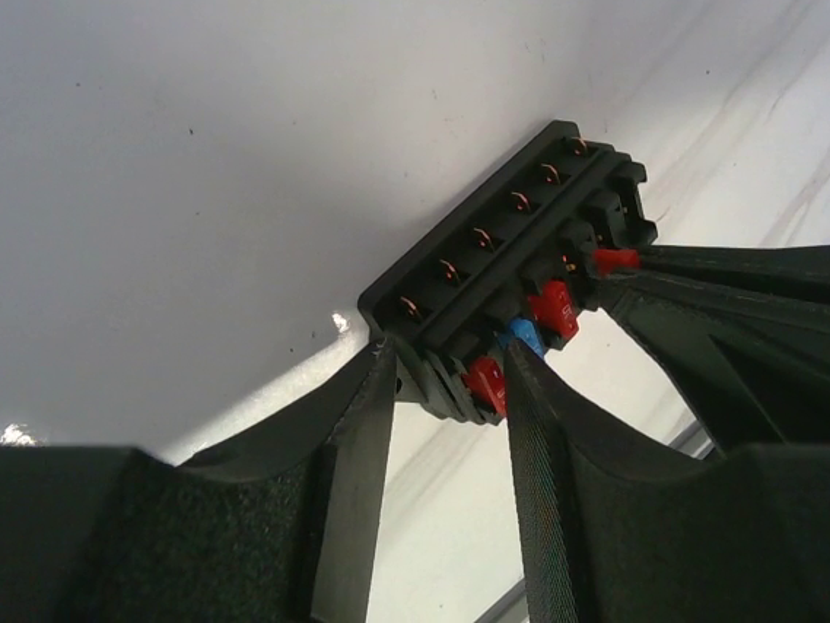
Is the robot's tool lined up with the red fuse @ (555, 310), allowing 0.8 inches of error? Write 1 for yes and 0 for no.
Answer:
0
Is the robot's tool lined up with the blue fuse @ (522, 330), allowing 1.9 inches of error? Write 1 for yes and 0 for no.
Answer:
1
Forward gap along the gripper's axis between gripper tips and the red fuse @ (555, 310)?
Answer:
Around 0.4 inches.
